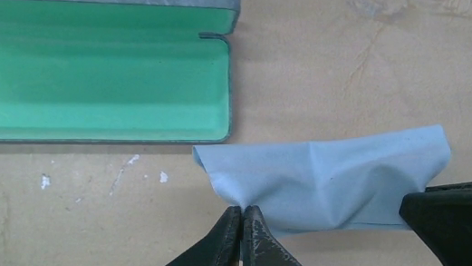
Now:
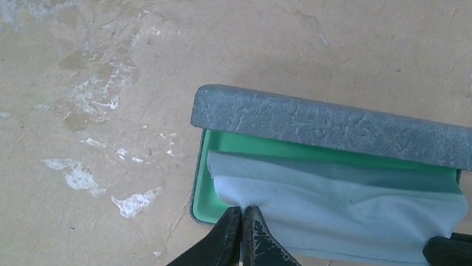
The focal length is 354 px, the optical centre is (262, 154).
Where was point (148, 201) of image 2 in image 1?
out of view
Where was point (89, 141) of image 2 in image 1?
out of view
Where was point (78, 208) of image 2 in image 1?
out of view
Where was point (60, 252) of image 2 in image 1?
out of view
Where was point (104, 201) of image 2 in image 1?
out of view
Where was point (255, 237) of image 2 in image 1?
on the gripper
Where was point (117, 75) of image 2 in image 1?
out of view
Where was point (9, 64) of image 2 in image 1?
out of view
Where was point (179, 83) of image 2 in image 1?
out of view
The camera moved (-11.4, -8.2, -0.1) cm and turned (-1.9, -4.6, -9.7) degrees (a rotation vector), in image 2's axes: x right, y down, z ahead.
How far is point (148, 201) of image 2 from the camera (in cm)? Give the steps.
Match in image 1: out of view, so can't triangulate
Estimated depth ≈ 22.2 cm
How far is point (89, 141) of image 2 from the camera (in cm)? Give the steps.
Match in image 1: out of view, so can't triangulate
Estimated depth ≈ 22.0 cm
